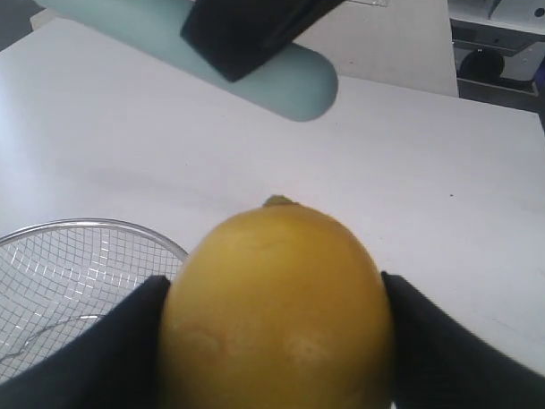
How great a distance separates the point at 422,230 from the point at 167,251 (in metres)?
0.252

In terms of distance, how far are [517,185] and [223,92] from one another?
0.384m

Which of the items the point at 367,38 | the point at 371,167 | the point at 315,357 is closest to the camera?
the point at 315,357

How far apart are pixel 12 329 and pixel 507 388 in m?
0.337

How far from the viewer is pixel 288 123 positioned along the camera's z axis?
56.3 cm

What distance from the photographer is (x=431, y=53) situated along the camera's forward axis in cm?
76.3

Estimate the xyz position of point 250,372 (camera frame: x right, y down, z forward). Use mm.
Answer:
(-4, 31, 84)

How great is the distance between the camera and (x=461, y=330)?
89 millimetres

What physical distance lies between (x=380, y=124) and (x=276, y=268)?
0.517 metres

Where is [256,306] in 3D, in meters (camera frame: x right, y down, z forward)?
(-0.003, 0.020, 0.088)

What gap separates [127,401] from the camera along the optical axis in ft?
0.287

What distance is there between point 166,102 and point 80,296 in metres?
0.315

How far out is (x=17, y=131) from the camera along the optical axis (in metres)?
0.507

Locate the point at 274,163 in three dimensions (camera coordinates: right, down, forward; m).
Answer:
(0.002, -0.047, 0.502)

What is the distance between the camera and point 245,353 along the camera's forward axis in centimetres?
8.5

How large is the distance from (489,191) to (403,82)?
262 mm

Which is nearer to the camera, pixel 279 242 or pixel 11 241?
pixel 279 242

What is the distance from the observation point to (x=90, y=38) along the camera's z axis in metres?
0.696

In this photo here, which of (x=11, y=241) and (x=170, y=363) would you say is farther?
(x=11, y=241)

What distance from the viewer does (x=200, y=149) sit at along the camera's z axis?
510 mm

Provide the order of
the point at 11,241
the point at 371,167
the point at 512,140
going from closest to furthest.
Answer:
the point at 11,241, the point at 371,167, the point at 512,140

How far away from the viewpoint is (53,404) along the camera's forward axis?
0.210ft

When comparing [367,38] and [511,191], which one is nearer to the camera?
[511,191]
